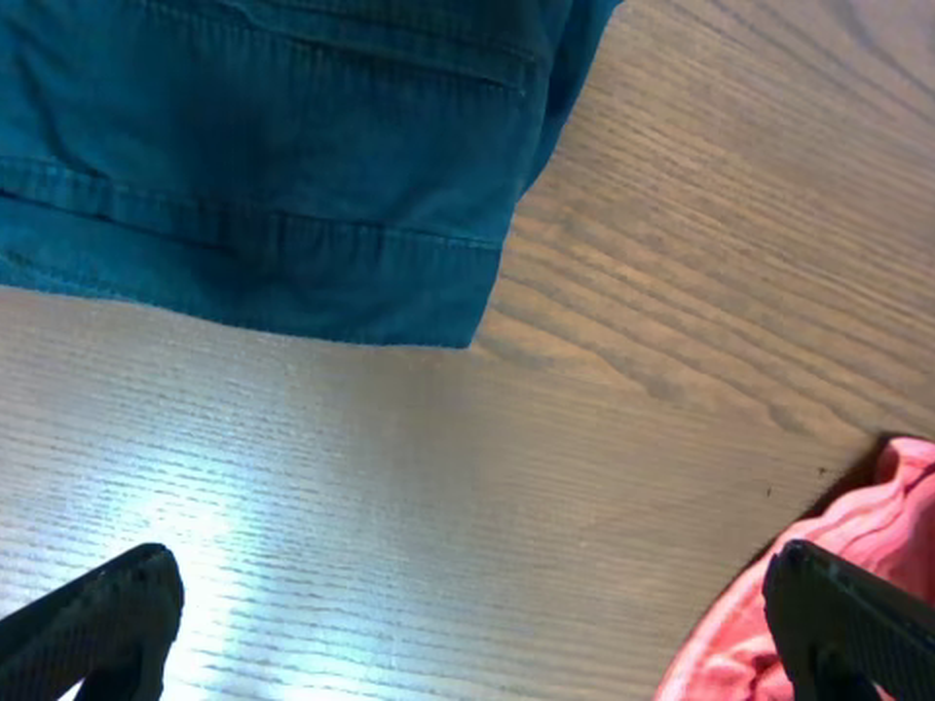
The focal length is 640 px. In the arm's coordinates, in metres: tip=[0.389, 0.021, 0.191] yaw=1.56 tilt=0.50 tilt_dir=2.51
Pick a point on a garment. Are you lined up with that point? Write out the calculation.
Garment: at (248, 164)
Going straight down, the gripper lands at: (339, 400)
Offset right in the picture ≈ -0.035 m
Offset up in the picture ≈ 0.083 m
Picture right, in the arm's axes = (cos(yaw), sin(yaw)) = (cos(1.56), sin(1.56)) = (0.011, 1.000)
Picture up, in the arm's axes = (-sin(yaw), cos(yaw)) = (-1.000, 0.011)
Move = offset right × picture right + offset up × picture up = -0.035 × (0.011, 1.000) + 0.083 × (-1.000, 0.011) = (-0.083, -0.034) m
New position = tip + move = (0.389, 0.021) + (-0.083, -0.034) = (0.306, -0.013) m
Distance to move = √((-0.083)² + (-0.034)²) = 0.090 m
Lined up (within 0.02 m)? 0.090 ≥ 0.02, so no
